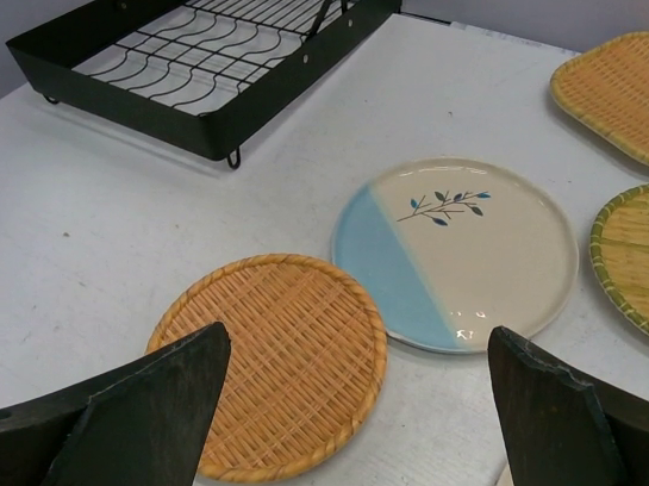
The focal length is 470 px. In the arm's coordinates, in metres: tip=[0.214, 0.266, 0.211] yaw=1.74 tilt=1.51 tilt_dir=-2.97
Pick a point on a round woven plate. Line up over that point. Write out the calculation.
Round woven plate: pixel (306, 329)
Where the gripper would land: (385, 482)
Error right in the image ~ -0.060 m
Error up in the image ~ 0.108 m
Image right, in the arm's axes = (cos(yaw), sin(yaw)) = (cos(1.74), sin(1.74)) = (-0.168, 0.986)
Image up, in the arm's axes = (-sin(yaw), cos(yaw)) = (-0.986, -0.168)
Move = error right * image right + error up * image up = -0.060 * (-0.168, 0.986) + 0.108 * (-0.986, -0.168) = (-0.096, -0.077) m
Goal = tip + move = (0.214, 0.266) + (-0.096, -0.077) = (0.118, 0.189) m
Distance to move = sqrt((-0.096)**2 + (-0.077)**2) = 0.123 m
Lined up before moving (within 0.02 m)? 0.123 >= 0.02, so no
